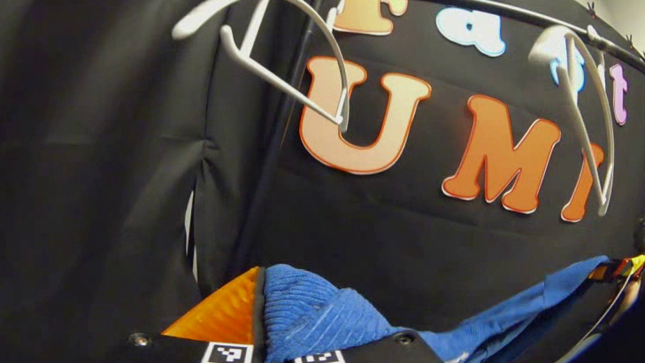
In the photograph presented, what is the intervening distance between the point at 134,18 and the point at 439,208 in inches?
35.28

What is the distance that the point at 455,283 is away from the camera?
0.77 metres

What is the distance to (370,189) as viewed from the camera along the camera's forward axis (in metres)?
0.74

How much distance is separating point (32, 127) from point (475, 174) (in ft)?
3.17

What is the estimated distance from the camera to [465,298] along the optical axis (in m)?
0.77

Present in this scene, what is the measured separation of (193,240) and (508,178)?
0.96 metres

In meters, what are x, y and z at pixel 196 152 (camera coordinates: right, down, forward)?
(-0.355, -0.085, 0.742)

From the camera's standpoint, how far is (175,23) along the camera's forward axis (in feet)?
1.69

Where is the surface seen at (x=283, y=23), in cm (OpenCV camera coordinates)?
(-10.3, -53.3, 71.7)

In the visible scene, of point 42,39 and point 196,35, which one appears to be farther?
point 196,35

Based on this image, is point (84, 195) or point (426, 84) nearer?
point (84, 195)

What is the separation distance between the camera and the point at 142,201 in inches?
24.00

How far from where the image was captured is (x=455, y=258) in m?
0.75

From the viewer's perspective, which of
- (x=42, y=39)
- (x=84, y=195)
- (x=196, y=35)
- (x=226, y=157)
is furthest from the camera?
(x=226, y=157)

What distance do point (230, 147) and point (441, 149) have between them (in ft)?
1.93

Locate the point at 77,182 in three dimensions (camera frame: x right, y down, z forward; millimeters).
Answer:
(-463, 30, 396)

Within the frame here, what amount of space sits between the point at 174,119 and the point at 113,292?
0.57 metres

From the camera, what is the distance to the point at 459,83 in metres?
0.66

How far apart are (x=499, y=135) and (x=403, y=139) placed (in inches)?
11.17

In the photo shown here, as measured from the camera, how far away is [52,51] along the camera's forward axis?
0.786 ft

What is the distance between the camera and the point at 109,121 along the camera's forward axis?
434mm

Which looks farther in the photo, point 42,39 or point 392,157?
point 392,157

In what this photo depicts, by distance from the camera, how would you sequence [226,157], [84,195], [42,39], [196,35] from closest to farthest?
[42,39] < [84,195] < [196,35] < [226,157]
